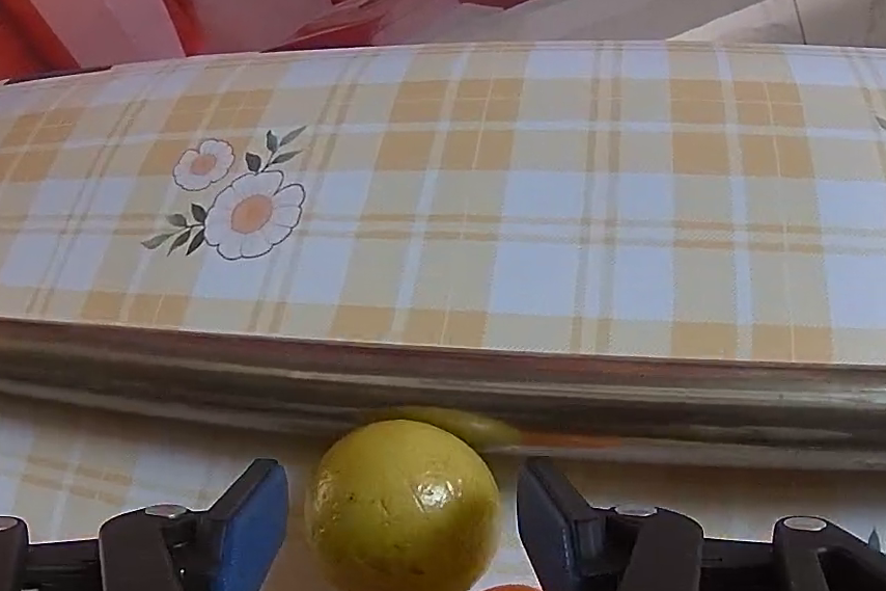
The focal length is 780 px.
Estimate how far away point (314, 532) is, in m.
0.177
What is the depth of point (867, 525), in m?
0.171
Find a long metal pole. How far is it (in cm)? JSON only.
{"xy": [722, 413], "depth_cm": 17.4}
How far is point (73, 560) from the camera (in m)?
0.086
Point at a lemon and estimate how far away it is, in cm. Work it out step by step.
Pixel: (405, 503)
Edges: (305, 517), (497, 517)
Apparent span = 497 - 305 = 192 px
Physical span ~ 4.5 cm
Distance = focal length * physical span / apparent span = 780 * 4.5 / 192 = 18.3 cm
